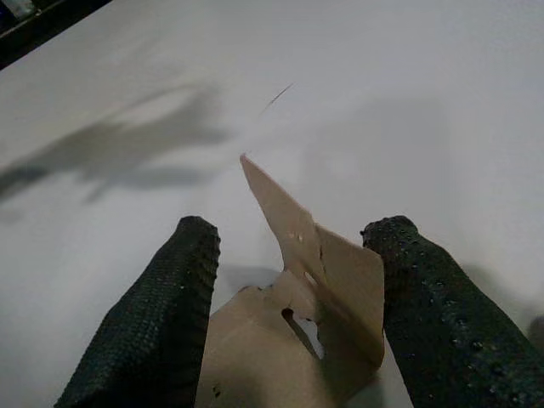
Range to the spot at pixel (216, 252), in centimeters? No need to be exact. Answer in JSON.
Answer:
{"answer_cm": 10}
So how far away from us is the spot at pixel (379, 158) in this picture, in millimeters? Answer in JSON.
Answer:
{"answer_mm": 166}
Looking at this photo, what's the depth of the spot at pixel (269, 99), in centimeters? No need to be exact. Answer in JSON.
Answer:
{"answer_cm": 24}
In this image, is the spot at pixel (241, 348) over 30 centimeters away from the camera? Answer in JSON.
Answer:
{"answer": false}
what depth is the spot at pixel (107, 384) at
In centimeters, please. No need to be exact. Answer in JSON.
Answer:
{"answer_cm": 5}
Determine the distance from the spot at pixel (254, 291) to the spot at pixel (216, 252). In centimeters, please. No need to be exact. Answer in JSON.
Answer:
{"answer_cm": 5}
